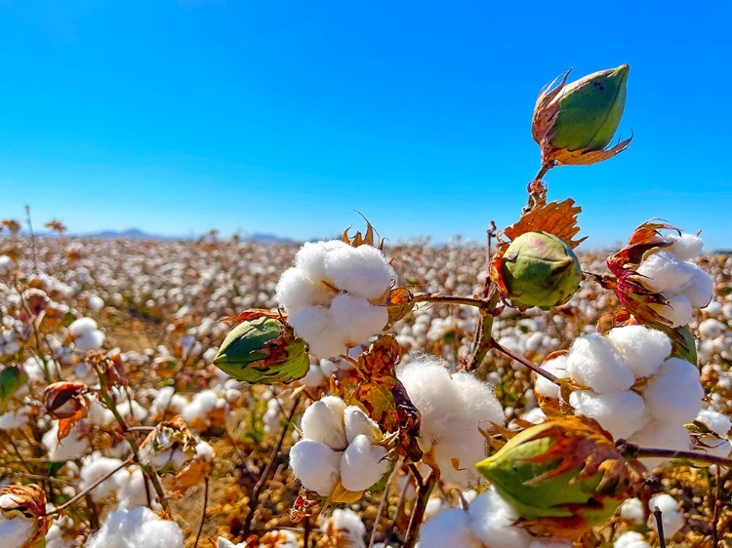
The point at (586, 154) and the green unopened boll at (540, 270): which is further from the camera? -> point at (586, 154)
distance camera the white fluffy cotton at (451, 415)
Measure in mm. -> 281
How far into the scene is the green cotton boll at (264, 352), counting from the camera? Measure in mm. -> 294
Distance of the point at (626, 267) from the lens? Measure in mm. -> 315
quick q: the point at (523, 462) farther from cam than the point at (556, 156)? -> no
Measure the straight-line distance from the green unopened boll at (540, 270) to the white fluffy cotton at (451, 415). Measure in mm. -> 79
From the point at (523, 462), how far is the green cotton boll at (264, 352)? Measure in mm. -> 136
